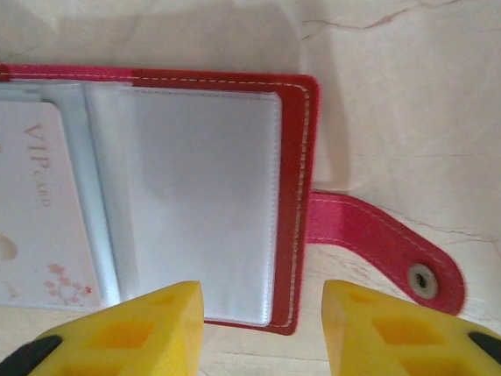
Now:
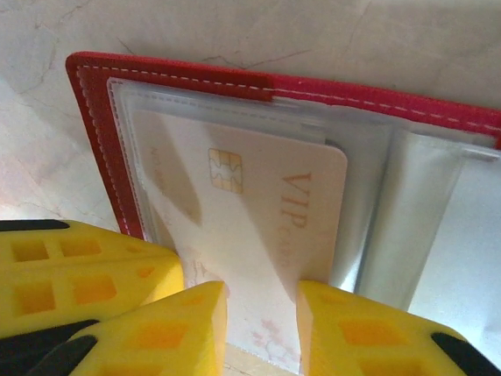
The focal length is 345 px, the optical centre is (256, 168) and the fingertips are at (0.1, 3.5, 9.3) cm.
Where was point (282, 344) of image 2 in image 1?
[70, 284]
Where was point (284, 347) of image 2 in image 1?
[72, 286]
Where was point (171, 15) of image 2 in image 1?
out of view
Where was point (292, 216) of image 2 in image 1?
[39, 159]
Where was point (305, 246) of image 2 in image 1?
[55, 181]
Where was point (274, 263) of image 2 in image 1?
[39, 205]
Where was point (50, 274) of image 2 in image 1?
out of view
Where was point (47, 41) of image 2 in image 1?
out of view
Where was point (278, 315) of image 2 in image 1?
[58, 254]
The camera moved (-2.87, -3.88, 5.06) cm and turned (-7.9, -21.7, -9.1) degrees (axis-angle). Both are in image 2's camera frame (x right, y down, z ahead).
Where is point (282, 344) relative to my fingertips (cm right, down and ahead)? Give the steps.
Match in image 1: (70, 284)
Lens distortion: small
Corrected for the turn = (70, 284) rotated by (7.9, 21.7, 9.1) degrees = (209, 206)
Disparity in y = 206 − 344 = -138 px
Pixels from centre = 206 − 168 = 38 px
Depth = (focal length × move down − pixels from centre × move ahead) ÷ disparity = (345 × (-3.88) − 38 × 5.06) ÷ (-138) = (-1338.6 − 192.28) ÷ (-138) = -1530.88 ÷ (-138) = 11.1 cm
Right of the camera = (x − centre x) × depth ÷ focal length = (282 − 256) × 11.1 ÷ 345 = 0.8 cm
Down from the camera = (y − centre y) × depth ÷ focal length = (344 − 168) × 11.1 ÷ 345 = 5.7 cm
Offset = (right, down, depth) − fingertips = (0.8, 5.7, 11.1) − (0.1, 3.5, 9.3) = (0.7, 2.2, 1.8) cm
If I closed now, would that point be between the fingertips? no
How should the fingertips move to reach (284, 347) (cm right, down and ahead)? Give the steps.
Match in image 1: (72, 286)
Lens distortion: small
Corrected for the turn = (72, 286) rotated by (7.9, 21.7, 9.1) degrees = (210, 208)
Disparity in y = 208 − 347 = -139 px
Pixels from centre = 208 − 168 = 40 px
Depth = (focal length × move down − pixels from centre × move ahead) ÷ disparity = (345 × (-3.88) − 40 × 5.06) ÷ (-139) = (-1338.6 − 202.4) ÷ (-139) = -1541 ÷ (-139) = 11.1 cm
Right of the camera = (x − centre x) × depth ÷ focal length = (284 − 256) × 11.1 ÷ 345 = 0.9 cm
Down from the camera = (y − centre y) × depth ÷ focal length = (347 − 168) × 11.1 ÷ 345 = 5.8 cm
Offset = (right, down, depth) − fingertips = (0.9, 5.8, 11.1) − (0.1, 3.5, 9.3) = (0.8, 2.3, 1.8) cm
If I closed now, would that point be between the fingertips? no
